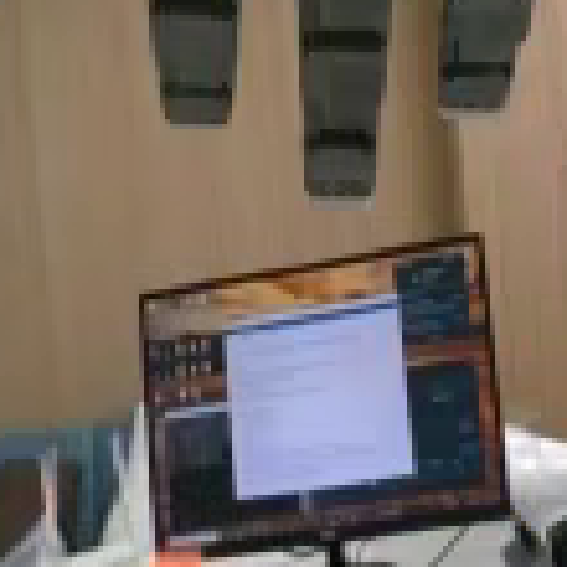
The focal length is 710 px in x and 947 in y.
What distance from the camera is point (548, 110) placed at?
2551mm

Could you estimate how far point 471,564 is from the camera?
1.11 m

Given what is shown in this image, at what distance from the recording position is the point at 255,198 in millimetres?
2742

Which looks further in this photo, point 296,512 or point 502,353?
point 502,353

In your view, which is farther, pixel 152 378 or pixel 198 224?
pixel 198 224

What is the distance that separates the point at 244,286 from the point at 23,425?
1894 mm

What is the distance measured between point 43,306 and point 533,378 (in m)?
1.84

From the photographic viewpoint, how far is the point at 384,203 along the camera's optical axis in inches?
107.95

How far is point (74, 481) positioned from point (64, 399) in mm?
343

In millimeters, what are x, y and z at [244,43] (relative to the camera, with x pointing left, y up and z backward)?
(147, 692, -2760)

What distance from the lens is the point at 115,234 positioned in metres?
2.73

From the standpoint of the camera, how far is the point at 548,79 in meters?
2.56

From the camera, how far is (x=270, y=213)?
2.74 m

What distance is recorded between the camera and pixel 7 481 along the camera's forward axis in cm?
230.9

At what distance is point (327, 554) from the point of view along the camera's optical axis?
112.4 centimetres

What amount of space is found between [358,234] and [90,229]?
3.371 ft

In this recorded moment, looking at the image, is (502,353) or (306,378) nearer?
(306,378)

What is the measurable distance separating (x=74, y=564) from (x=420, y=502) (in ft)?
2.27

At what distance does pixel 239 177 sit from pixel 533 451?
1.81 meters

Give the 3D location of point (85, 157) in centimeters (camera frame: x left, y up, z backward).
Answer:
(75.7, 36.1, -274.1)

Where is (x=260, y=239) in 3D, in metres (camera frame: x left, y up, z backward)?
(0.088, 0.124, -2.738)
